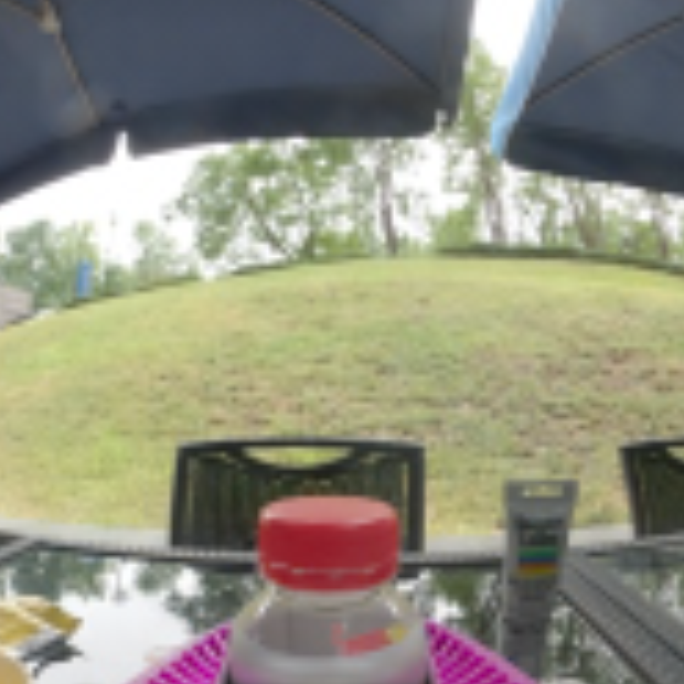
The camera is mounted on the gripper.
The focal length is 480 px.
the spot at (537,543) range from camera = 0.26 metres
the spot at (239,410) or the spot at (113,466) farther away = the spot at (239,410)
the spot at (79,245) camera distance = 5.56 metres
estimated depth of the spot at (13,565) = 0.48 metres
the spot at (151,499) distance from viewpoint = 2.62 metres
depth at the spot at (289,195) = 5.45 metres
